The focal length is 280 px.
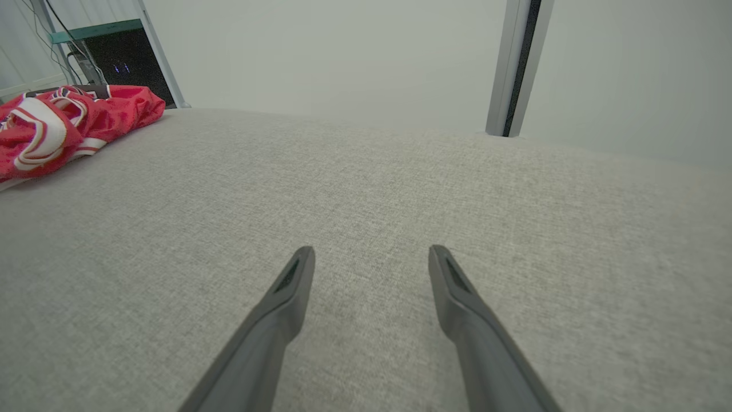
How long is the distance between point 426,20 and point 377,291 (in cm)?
56.6

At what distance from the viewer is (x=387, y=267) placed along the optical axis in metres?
0.122

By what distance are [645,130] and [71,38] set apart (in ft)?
6.679

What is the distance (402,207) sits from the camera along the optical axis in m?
0.156

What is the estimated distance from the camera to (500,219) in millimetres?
144

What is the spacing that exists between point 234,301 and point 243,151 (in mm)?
166

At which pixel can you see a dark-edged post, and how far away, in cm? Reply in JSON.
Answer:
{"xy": [505, 69], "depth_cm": 49.1}

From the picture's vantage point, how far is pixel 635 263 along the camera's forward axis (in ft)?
0.385

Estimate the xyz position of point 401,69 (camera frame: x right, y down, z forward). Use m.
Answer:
(0.071, -0.324, 0.569)

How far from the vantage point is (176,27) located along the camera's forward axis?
0.777 meters

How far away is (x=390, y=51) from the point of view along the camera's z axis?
55.9cm

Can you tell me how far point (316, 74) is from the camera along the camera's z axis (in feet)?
2.180

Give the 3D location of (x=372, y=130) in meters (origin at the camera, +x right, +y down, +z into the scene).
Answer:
(0.005, -0.091, 0.262)

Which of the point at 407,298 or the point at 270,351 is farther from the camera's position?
the point at 407,298

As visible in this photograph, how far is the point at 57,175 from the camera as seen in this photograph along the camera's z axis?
0.783 ft

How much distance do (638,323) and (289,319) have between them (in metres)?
0.119

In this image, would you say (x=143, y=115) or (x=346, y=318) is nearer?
(x=346, y=318)

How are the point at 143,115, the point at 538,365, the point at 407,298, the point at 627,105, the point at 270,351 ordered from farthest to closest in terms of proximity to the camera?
1. the point at 627,105
2. the point at 143,115
3. the point at 407,298
4. the point at 538,365
5. the point at 270,351

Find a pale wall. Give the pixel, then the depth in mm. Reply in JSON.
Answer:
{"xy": [343, 56], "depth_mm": 609}
